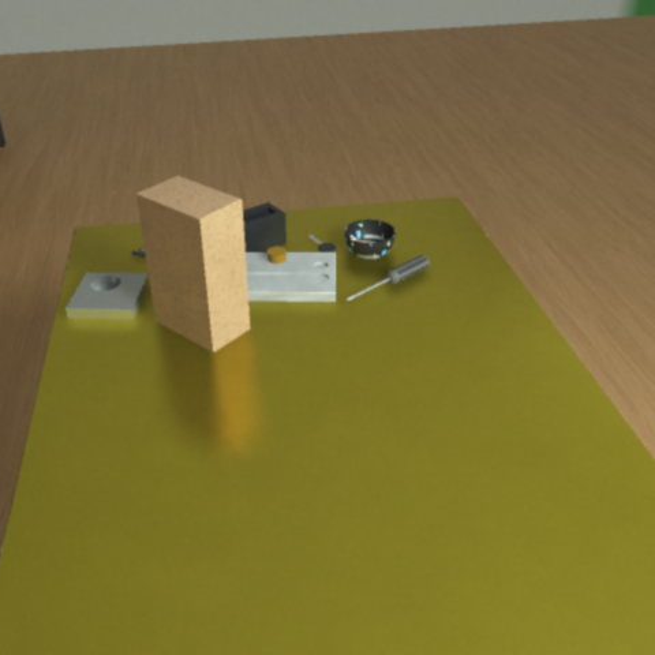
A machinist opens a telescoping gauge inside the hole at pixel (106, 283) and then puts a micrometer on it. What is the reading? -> 38 millimetres
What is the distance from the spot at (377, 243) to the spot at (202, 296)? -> 301 millimetres
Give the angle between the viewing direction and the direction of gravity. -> 55 degrees
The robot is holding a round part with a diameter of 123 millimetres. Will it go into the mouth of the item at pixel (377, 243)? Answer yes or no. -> no
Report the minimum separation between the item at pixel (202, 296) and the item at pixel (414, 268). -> 129 millimetres
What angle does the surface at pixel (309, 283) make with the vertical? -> 84 degrees
